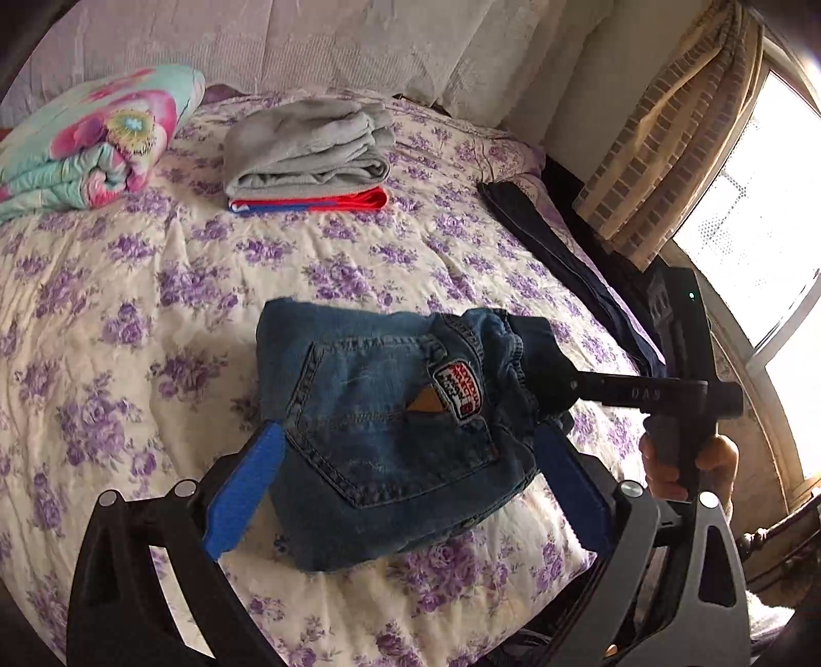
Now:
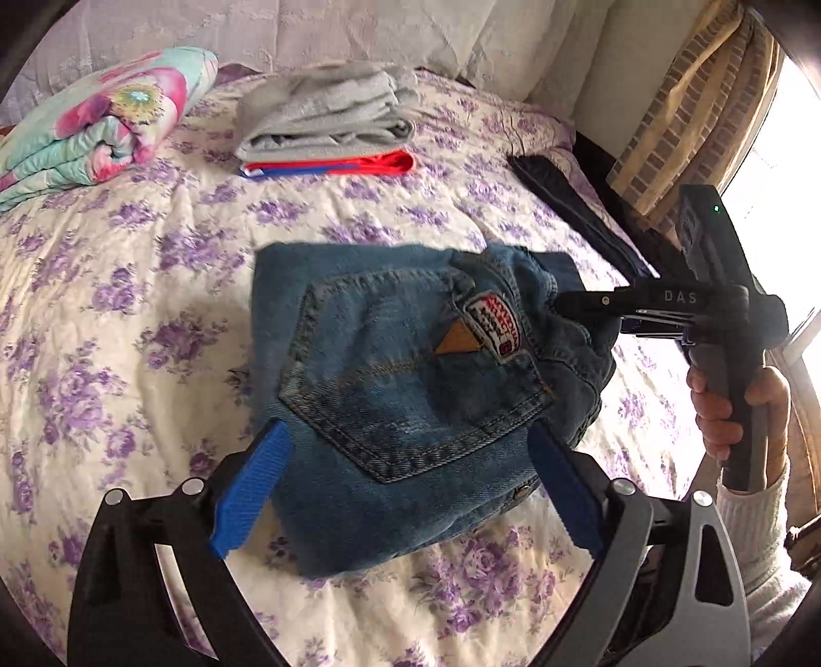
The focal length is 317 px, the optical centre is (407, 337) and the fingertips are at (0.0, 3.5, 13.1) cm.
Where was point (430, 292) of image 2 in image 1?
[408, 358]
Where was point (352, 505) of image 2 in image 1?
[333, 521]
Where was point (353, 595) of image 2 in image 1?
[342, 580]
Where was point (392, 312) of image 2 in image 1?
[376, 373]
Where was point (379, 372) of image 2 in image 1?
[361, 419]
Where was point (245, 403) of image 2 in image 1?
[248, 429]
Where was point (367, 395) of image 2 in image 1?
[350, 436]
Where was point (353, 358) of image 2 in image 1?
[342, 406]
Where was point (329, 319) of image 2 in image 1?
[325, 372]
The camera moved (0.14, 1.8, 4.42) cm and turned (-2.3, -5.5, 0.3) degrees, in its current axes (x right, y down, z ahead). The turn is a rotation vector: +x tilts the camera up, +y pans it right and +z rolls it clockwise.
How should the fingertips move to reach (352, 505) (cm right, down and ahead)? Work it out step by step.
Match in image 1: (333, 521)
Lens distortion: too large to triangulate
Estimated depth ≈ 11.6 cm
Right of the camera ≈ -2.3 cm
Down from the camera ≈ 6.9 cm
From the fingertips = (right, down, depth) - fingertips = (-2.3, 6.9, 11.6) - (0.0, 3.5, 13.1) = (-2.3, 3.4, -1.5) cm
Is that point where the fingertips would close? no
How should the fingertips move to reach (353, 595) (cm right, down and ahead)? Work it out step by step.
Match in image 1: (342, 580)
Lens distortion: too large to triangulate
Estimated depth ≈ 11.8 cm
Right of the camera ≈ -2.7 cm
Down from the camera ≈ 13.0 cm
From the fingertips = (right, down, depth) - fingertips = (-2.7, 13.0, 11.8) - (0.0, 3.5, 13.1) = (-2.7, 9.5, -1.3) cm
Is that point where the fingertips would close? no
